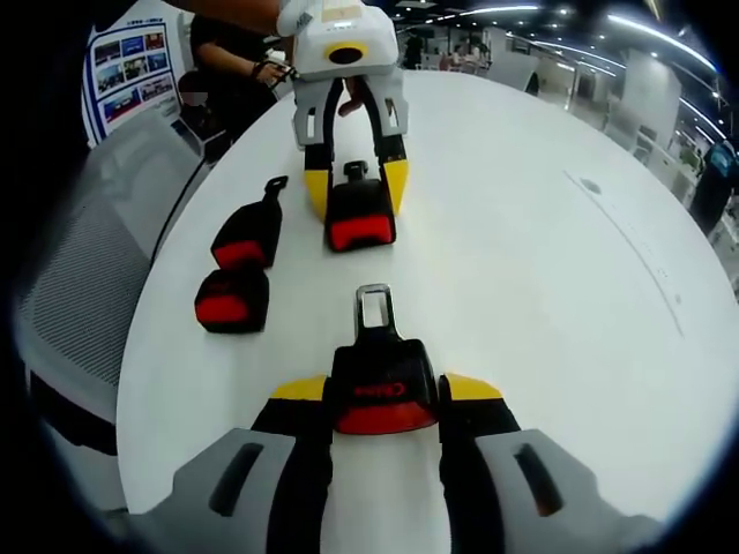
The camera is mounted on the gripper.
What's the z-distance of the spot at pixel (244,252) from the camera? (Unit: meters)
0.165 meters
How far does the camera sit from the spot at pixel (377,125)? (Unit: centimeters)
17.8 centimeters
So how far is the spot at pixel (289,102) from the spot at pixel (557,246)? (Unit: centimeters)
91.4 centimeters
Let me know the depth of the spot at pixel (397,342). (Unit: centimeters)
11.9 centimeters
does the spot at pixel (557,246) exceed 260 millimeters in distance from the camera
no
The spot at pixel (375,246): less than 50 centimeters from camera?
yes
